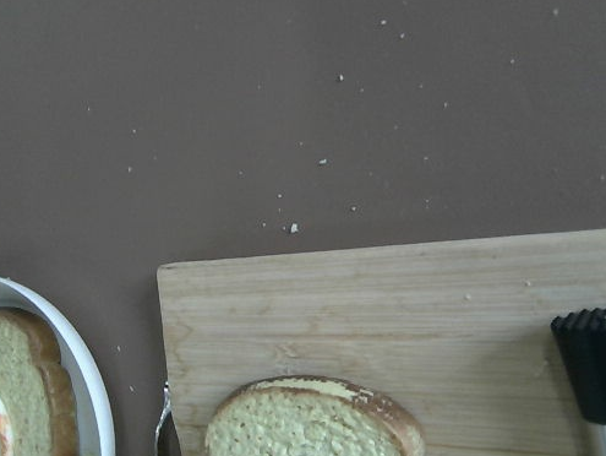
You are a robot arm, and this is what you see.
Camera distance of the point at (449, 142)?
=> It's about 251 millimetres away.
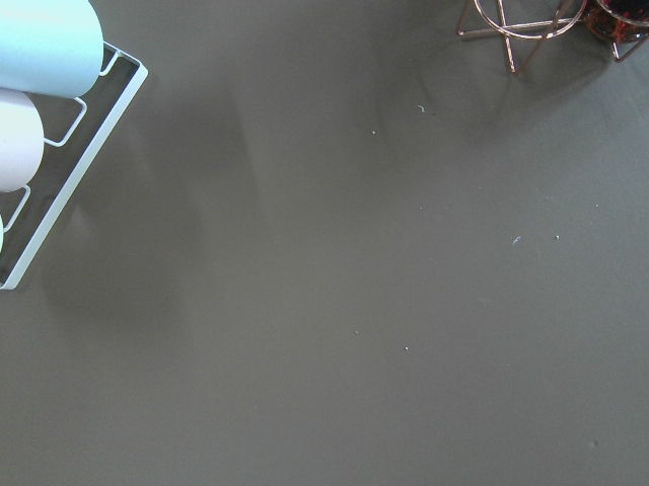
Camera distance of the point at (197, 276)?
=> It's about 397 millimetres away.
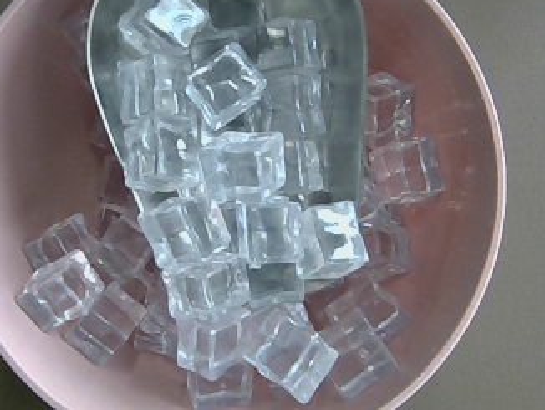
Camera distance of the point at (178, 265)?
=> It's about 277 millimetres away.
